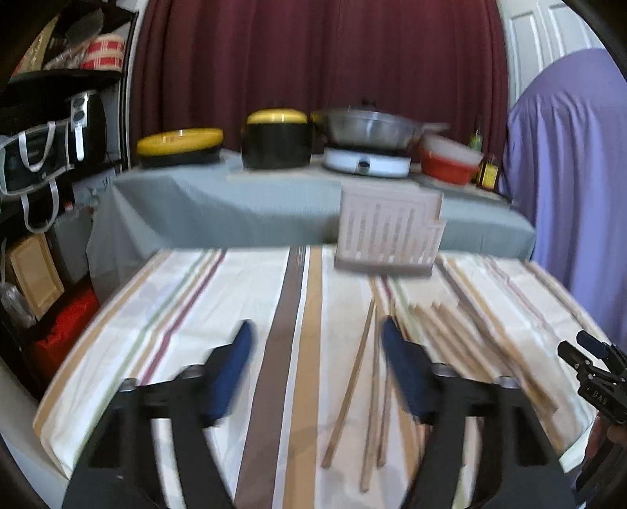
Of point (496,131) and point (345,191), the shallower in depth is point (345,191).
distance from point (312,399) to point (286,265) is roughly 258 millimeters
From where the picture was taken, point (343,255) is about 406 millimeters away.
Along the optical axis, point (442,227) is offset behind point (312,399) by 158 millimeters.
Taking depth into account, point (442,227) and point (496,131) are 798 millimeters apart.
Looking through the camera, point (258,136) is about 556 millimeters away.
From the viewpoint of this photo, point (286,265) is 425 millimeters away.
